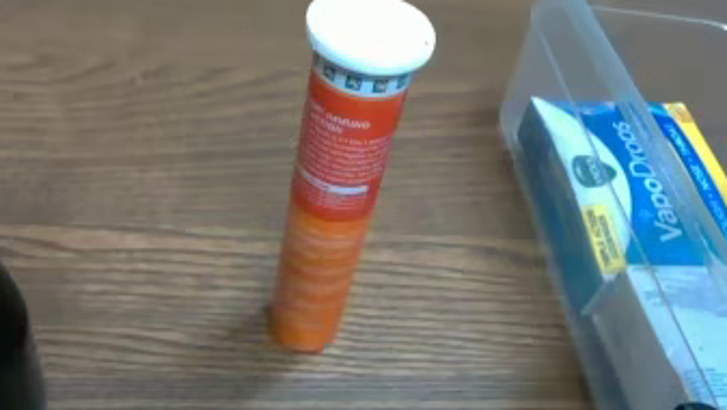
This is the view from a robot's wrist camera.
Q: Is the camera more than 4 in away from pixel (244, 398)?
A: Yes
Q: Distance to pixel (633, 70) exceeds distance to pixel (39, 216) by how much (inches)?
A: 3.7 in
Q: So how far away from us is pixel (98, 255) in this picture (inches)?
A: 11.0 in
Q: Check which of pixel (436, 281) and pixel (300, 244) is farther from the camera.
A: Pixel (436, 281)
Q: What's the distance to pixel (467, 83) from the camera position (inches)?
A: 16.3 in
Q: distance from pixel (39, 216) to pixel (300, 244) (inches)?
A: 5.2 in
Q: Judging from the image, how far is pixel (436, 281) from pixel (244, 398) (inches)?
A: 3.9 in
